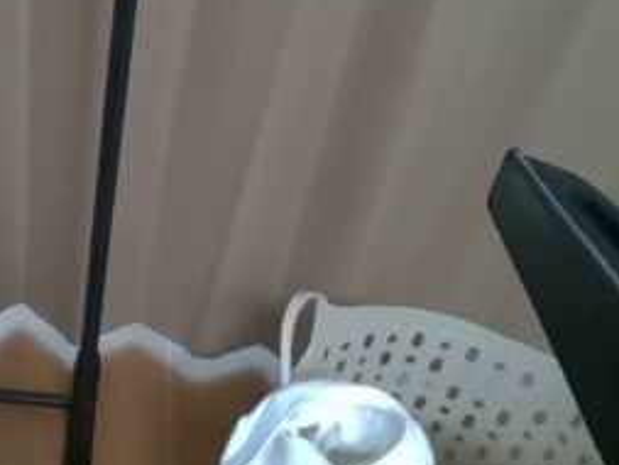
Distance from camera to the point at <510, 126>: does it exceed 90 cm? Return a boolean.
true
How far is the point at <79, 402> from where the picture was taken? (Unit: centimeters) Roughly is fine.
~109 cm
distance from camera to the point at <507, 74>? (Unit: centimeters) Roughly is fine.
~110 cm
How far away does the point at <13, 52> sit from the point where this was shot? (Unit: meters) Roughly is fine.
~1.01 m
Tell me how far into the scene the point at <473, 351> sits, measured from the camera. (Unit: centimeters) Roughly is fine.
~113 cm
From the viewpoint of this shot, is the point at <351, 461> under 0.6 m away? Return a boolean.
false
